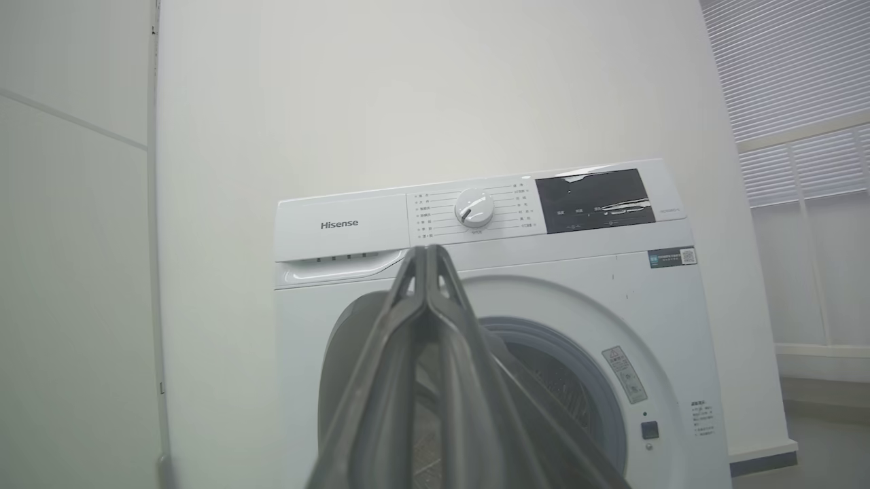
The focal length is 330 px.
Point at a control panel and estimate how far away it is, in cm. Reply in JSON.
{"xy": [476, 210], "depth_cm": 47.7}
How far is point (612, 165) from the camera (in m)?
0.502
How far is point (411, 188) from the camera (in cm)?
50.5
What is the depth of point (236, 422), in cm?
103.4
